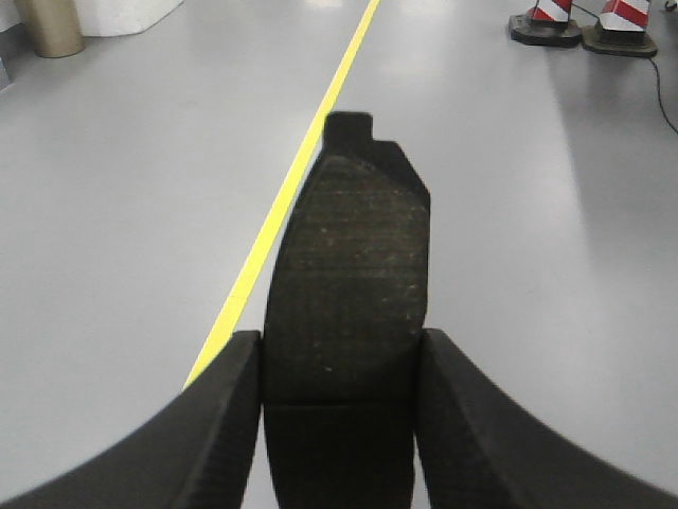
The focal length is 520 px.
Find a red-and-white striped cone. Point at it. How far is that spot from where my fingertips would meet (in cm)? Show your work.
Where the fingertips would meet: pixel (338, 367), depth ≈ 12.0 cm
Red-and-white striped cone: pixel (547, 25), depth ≈ 291.0 cm
Forward = object depth - fingertip depth = 291.0 - 12.0 = 279.0 cm
Right of the fingertips ≈ 115.6 cm
Down from the fingertips ≈ -120.0 cm
Total distance = √(forward² + right² + down²) = √(279.0² + 115.6² + (-120.0)²) = 325.0 cm
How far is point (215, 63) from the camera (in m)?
2.66
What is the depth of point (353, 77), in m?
2.55
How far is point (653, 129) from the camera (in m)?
2.23
